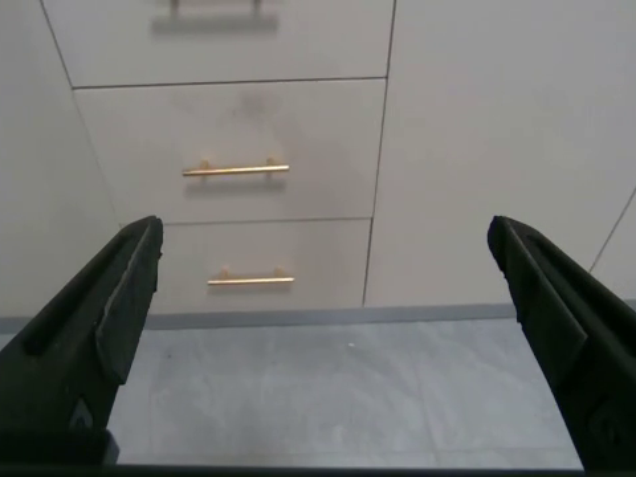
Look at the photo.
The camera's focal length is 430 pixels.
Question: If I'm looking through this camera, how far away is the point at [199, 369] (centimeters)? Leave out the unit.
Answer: 79.0

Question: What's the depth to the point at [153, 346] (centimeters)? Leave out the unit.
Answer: 82.7

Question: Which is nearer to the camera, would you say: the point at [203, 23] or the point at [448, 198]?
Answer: point at [203, 23]

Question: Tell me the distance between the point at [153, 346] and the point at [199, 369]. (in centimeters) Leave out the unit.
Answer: 11.2

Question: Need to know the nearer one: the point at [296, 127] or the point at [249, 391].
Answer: point at [296, 127]

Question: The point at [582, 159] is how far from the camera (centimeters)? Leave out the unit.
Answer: 68.4

